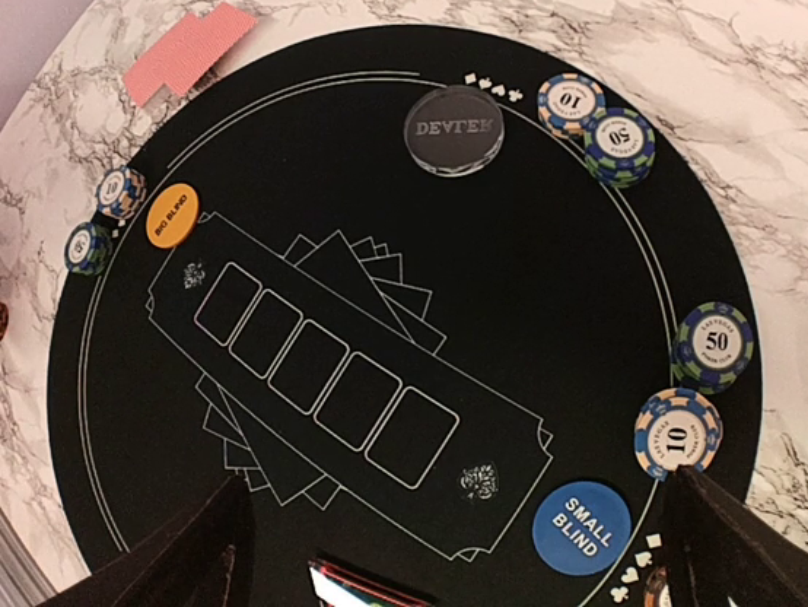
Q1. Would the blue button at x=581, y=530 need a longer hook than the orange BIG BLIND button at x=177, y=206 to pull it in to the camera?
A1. no

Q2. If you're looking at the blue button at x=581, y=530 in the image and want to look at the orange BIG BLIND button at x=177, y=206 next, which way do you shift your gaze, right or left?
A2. left

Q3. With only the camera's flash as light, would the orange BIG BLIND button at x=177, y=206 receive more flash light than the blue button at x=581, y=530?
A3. no

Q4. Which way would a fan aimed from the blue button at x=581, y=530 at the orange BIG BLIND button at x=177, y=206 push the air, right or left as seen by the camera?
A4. left

